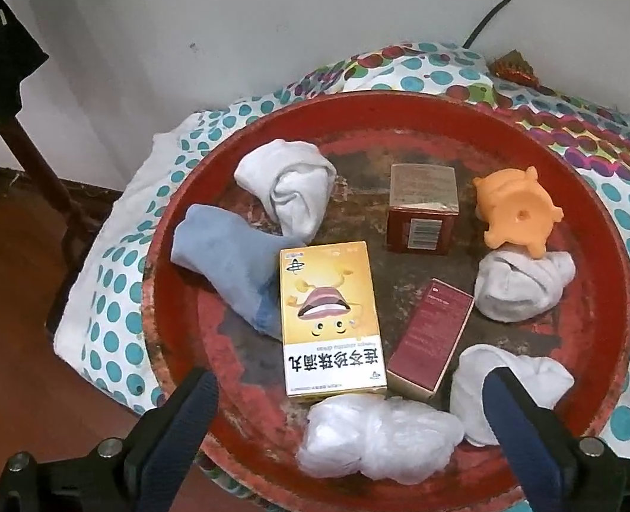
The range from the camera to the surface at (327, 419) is 6 inches.
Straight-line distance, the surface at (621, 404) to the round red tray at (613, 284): 3 inches.
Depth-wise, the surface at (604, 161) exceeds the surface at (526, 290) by 4 inches.
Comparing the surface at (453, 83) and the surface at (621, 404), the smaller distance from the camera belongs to the surface at (621, 404).
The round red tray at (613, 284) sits 7 inches from the camera.
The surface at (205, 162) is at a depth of 11 inches.
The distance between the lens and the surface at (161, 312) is 8 inches.
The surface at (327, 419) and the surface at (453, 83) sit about 14 inches from each other.
